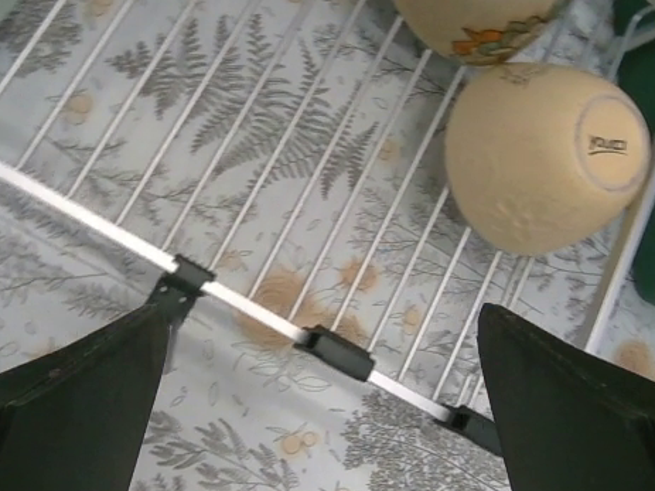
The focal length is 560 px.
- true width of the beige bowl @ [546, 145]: 3.9in
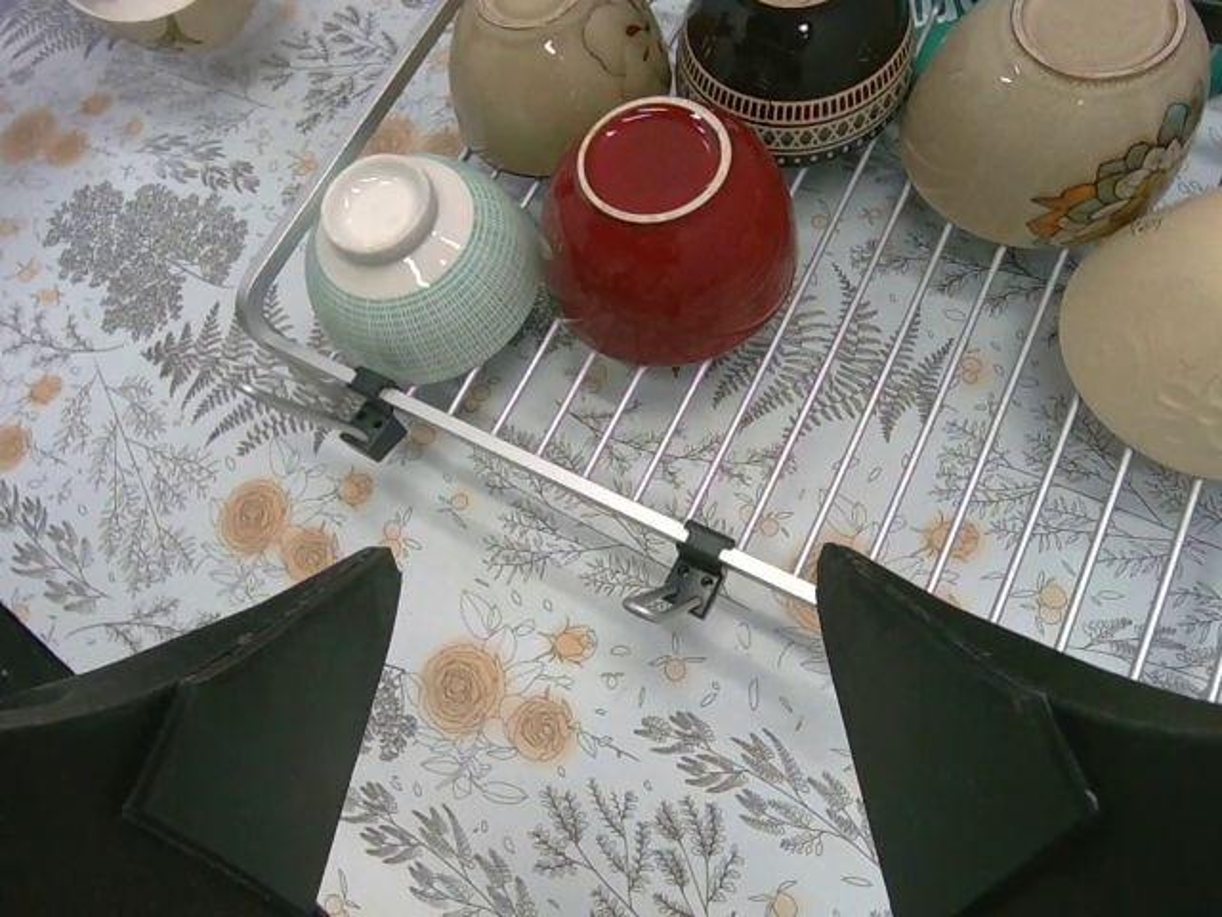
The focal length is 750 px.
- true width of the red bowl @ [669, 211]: 4.0in
